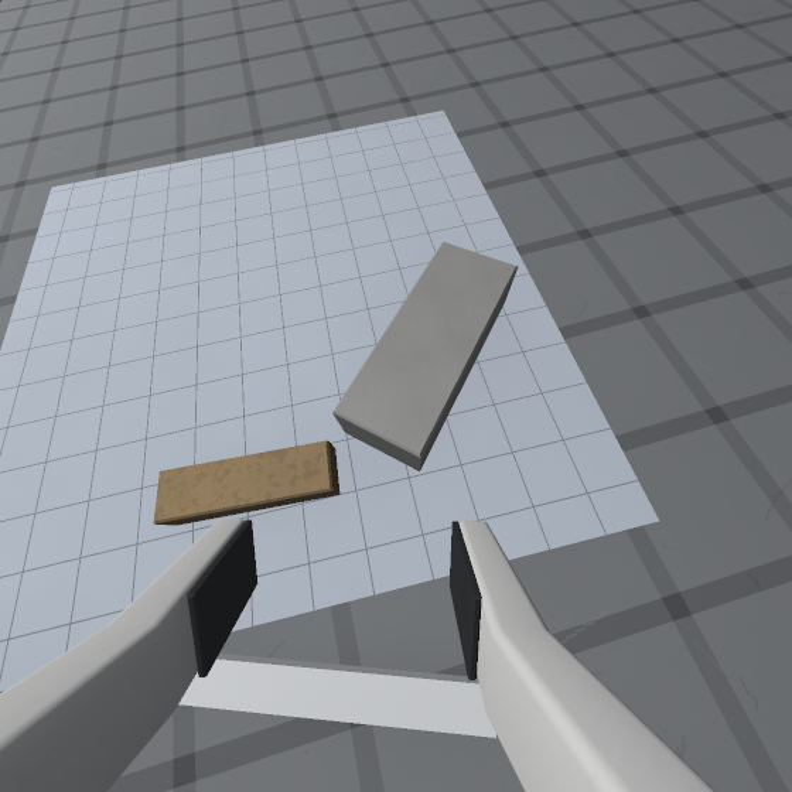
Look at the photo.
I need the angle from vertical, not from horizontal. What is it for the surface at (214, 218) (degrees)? about 90°
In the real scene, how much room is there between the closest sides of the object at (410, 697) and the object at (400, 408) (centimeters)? about 5.8 cm
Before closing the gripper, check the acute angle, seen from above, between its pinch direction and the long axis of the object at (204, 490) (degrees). about 10°
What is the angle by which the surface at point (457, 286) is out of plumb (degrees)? about 90°
